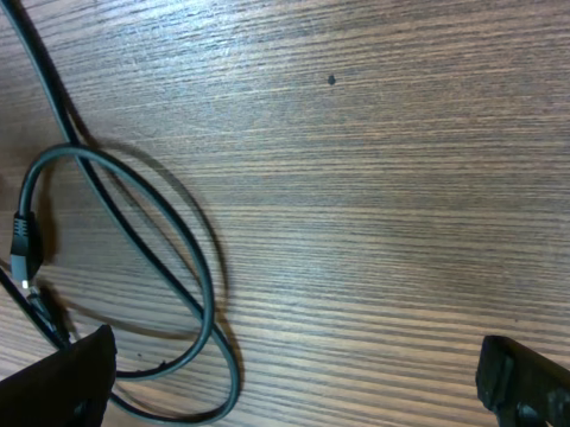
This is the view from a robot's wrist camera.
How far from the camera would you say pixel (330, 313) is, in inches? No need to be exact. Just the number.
7
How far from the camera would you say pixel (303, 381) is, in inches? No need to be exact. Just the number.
8
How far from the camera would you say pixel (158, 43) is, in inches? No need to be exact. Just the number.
6
